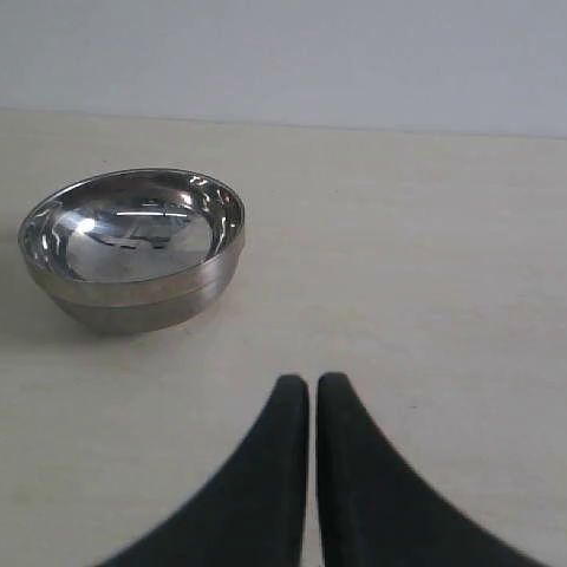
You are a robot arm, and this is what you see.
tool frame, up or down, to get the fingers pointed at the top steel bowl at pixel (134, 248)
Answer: down
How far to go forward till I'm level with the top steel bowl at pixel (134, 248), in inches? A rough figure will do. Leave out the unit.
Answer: 12
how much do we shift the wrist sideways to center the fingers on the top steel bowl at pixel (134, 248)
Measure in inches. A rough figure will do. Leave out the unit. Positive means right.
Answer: -5
